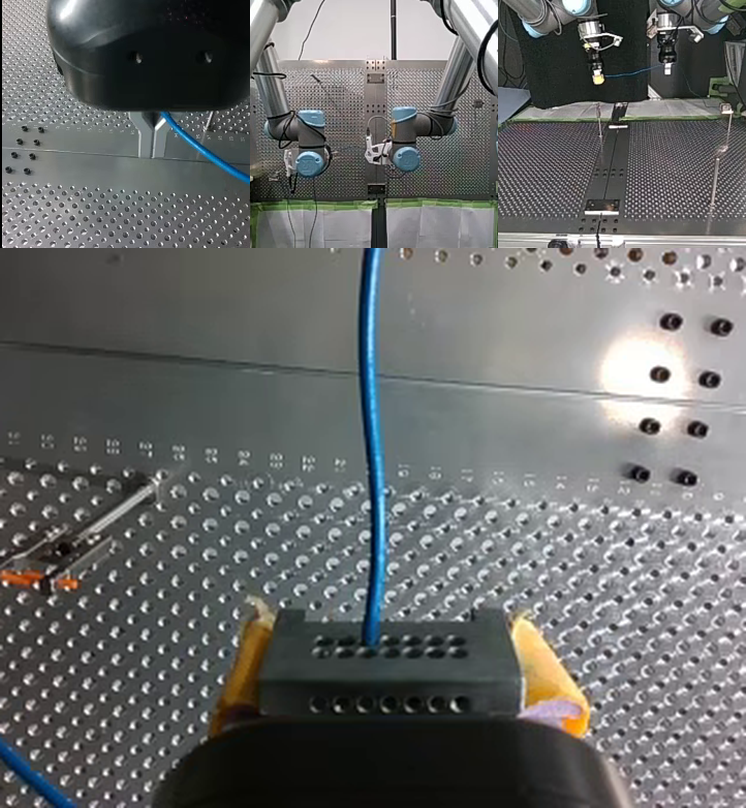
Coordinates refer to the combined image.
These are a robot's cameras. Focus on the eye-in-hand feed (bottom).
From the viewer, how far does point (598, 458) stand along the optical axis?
1.437 feet

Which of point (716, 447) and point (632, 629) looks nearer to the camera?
point (716, 447)

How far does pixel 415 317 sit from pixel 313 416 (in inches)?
3.33

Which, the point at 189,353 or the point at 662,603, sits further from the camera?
the point at 662,603

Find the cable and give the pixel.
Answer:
(372, 458)

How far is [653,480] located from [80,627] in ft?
1.262

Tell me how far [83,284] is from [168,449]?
0.339 feet

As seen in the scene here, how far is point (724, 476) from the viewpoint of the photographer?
0.441 m

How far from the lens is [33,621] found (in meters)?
0.469

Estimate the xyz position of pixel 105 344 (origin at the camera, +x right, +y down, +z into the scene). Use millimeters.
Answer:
(-157, -107, 418)

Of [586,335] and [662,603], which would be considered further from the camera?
[662,603]

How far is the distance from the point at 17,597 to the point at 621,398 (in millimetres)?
405

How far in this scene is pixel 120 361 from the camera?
0.421 meters

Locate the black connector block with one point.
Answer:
(388, 673)

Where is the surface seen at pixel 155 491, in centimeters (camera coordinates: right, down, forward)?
(-13.7, -2.3, 44.3)

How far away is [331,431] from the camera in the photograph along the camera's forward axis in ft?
1.421

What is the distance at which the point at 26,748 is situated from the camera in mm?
496

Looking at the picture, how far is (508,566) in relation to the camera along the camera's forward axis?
18.04 inches

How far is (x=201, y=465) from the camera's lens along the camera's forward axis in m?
0.439
